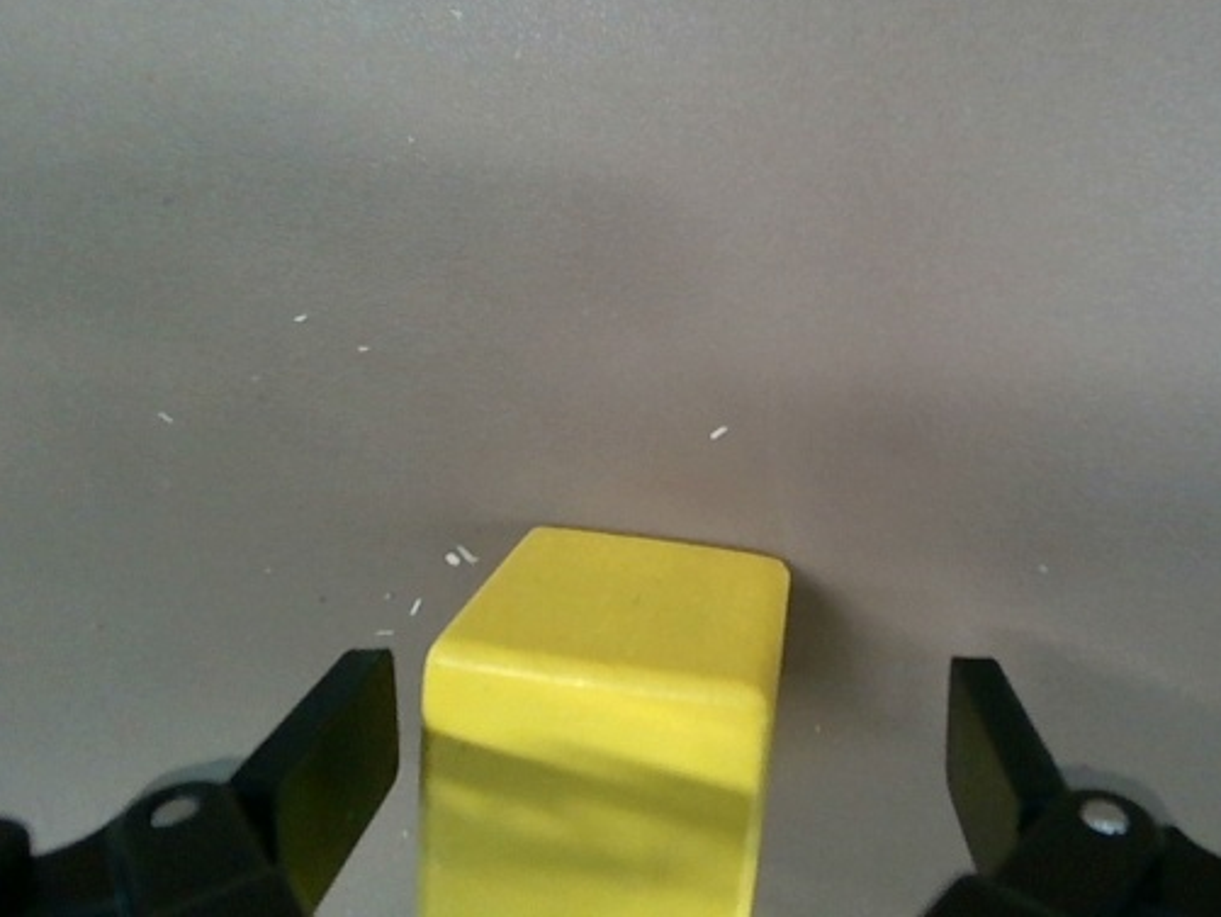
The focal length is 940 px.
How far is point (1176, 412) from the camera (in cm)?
16.0
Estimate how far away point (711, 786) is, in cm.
12.6
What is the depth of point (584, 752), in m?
0.127
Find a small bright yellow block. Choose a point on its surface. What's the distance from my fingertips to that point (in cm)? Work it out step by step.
Where the fingertips would meet: at (681, 679), depth ~ 16.4 cm
Small bright yellow block: at (599, 692), depth ~ 12.6 cm
Forward = object depth - fingertip depth = 12.6 - 16.4 = -3.8 cm
Right of the fingertips ~ -0.8 cm
Down from the fingertips ~ -1.2 cm
Straight-line distance = sqrt(forward**2 + right**2 + down**2) = sqrt((-3.8)**2 + (-0.8)**2 + (-1.2)**2) = 4.1 cm
